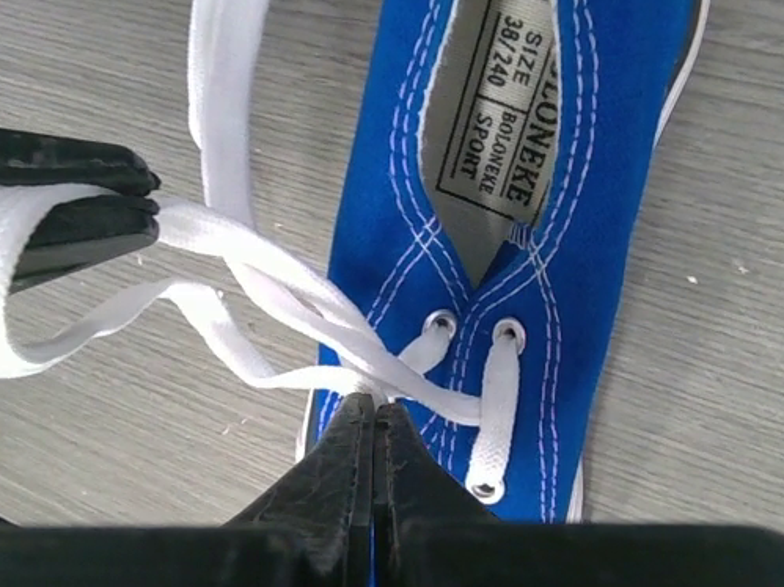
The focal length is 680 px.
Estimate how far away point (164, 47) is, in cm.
20.6
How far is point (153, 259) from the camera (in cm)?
23.9
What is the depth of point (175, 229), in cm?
11.6
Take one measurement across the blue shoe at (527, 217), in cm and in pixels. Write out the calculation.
Real size ≈ 5.8 cm
Edge pixels: (347, 173), (628, 243)
Size in pixels = sqrt((628 - 347)^2 + (243 - 173)^2) = 290 px
